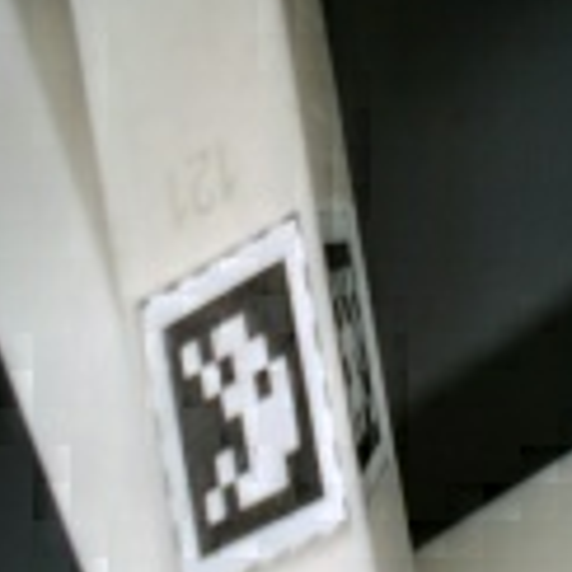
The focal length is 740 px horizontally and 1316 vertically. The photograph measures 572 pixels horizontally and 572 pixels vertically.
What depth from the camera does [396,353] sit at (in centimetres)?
14.6

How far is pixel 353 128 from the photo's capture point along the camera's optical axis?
13.9 centimetres

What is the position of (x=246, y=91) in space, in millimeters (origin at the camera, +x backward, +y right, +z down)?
(-104, -6, -15)

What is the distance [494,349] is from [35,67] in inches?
3.44

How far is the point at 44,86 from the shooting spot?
0.115 metres

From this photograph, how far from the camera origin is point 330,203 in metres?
0.113

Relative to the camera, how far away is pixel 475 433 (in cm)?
14.7

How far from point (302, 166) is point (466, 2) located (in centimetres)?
4.6

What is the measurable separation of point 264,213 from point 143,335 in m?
0.021

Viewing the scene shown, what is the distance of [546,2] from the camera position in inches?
5.13

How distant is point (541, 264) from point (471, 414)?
22 mm

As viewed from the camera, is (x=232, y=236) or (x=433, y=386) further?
(x=433, y=386)

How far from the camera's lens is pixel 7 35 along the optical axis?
0.375 feet

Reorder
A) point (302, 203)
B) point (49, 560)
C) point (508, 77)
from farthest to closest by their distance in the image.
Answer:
point (49, 560)
point (508, 77)
point (302, 203)

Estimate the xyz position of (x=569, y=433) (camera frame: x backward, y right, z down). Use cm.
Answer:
(-14.4, 5.7, 1.7)

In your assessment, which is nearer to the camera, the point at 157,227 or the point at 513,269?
the point at 157,227

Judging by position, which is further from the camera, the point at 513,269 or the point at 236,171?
the point at 513,269

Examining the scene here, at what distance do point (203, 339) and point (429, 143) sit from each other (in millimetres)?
53

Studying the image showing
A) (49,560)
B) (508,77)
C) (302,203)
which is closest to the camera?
(302,203)

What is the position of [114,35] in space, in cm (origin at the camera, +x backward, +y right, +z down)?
(-10.9, -2.4, -2.0)

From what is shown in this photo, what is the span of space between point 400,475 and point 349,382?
1.92 inches

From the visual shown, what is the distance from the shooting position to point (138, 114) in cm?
10.9

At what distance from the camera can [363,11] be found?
135 millimetres
